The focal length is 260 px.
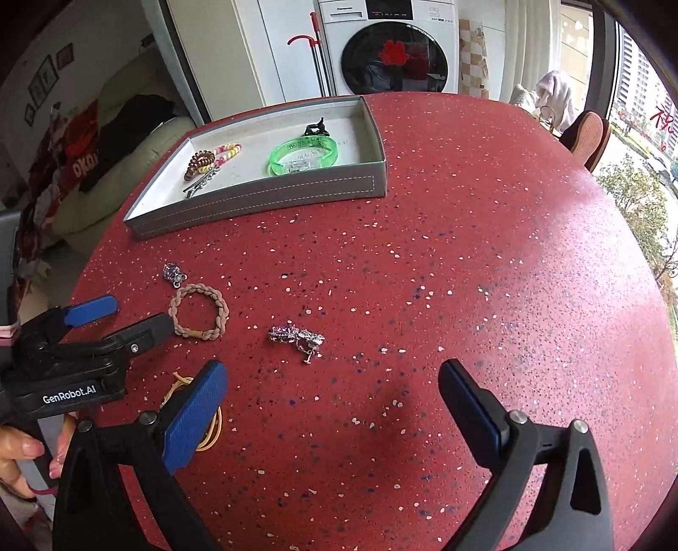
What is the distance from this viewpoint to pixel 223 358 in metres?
0.157

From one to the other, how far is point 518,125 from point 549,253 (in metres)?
0.304

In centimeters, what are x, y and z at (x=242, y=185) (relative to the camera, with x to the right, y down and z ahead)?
(-7.5, -8.8, 19.8)

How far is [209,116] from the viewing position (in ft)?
2.814

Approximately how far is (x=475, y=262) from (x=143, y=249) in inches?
13.03

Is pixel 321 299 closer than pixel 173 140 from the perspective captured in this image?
Yes

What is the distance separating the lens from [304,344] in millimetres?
153

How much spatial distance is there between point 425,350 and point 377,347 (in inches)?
1.10

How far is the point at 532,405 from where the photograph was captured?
108 mm

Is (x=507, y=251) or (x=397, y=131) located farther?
(x=397, y=131)

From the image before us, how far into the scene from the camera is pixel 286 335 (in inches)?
6.14

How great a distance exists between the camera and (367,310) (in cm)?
16.0

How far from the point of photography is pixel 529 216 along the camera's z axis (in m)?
0.181

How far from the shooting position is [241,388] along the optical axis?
145 millimetres

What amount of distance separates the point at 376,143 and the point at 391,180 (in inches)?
1.71

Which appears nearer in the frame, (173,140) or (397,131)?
(397,131)

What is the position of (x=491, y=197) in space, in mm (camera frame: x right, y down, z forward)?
(148, -85, 199)
